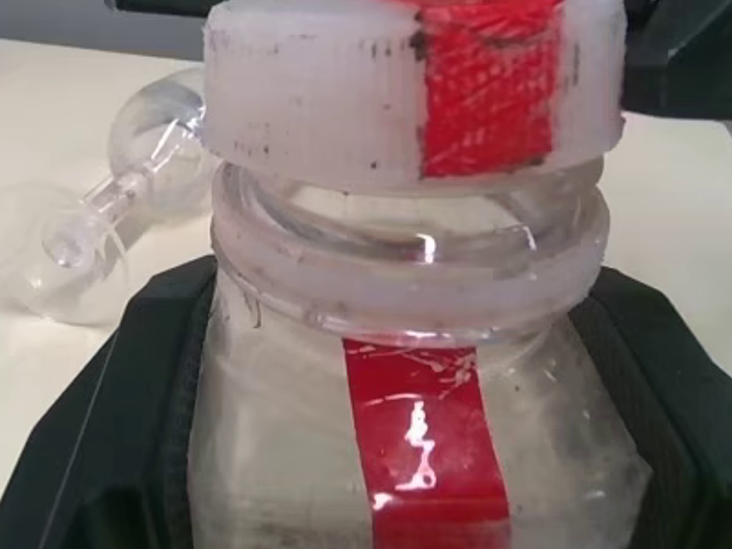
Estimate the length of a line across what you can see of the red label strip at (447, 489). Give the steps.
Physical size ≈ 1.1 cm
Endpoints: (370, 498), (503, 484)
Size in the image = √((503 − 370)² + (498 − 484)²) = 134 px
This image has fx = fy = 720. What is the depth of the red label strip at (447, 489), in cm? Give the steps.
Depth = focal length × physical size ÷ size in the image = 720 × 1.1 ÷ 134 = 5.9 cm
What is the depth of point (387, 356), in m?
0.066
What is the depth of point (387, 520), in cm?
5.8
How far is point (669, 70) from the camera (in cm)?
7.0
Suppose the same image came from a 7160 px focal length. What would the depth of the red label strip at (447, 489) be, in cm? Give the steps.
Depth = focal length × physical size ÷ size in the image = 7160 × 1.1 ÷ 134 = 58.8 cm
